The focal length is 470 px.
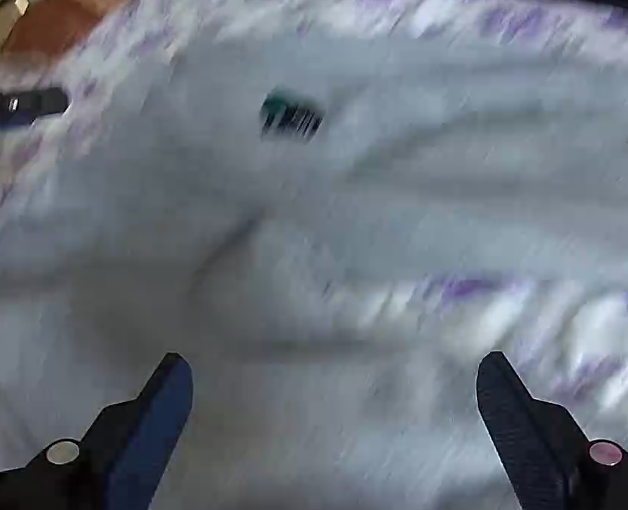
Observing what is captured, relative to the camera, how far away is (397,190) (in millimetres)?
268

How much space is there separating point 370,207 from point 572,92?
17.1cm

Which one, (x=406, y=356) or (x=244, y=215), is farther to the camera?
(x=244, y=215)

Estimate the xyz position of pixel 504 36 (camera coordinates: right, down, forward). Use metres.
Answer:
(0.160, -0.185, 0.339)

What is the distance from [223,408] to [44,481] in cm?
14.4

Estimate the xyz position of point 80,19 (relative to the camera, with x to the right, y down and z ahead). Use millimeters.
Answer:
(-393, -386, 629)

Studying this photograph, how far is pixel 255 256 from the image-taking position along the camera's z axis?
0.833 ft

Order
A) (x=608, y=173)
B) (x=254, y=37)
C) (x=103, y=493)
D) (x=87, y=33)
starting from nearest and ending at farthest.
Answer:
(x=103, y=493) → (x=608, y=173) → (x=254, y=37) → (x=87, y=33)

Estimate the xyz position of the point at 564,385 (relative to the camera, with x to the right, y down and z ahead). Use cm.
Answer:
(10.4, 5.6, 16.8)

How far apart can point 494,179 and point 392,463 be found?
168mm

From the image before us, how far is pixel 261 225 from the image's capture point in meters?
0.271

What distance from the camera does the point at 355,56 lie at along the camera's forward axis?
0.368m

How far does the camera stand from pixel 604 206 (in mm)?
214

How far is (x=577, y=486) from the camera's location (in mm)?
65

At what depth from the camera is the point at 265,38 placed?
421 mm

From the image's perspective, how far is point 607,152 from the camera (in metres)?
0.234

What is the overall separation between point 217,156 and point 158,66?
22.9cm

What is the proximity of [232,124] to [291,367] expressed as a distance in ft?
0.698

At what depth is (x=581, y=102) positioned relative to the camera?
266mm

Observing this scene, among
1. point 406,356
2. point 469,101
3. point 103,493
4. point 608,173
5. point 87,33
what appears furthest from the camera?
point 87,33

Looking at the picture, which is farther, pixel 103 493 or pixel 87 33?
pixel 87 33

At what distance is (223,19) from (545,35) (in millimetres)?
366

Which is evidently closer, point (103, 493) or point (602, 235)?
point (103, 493)
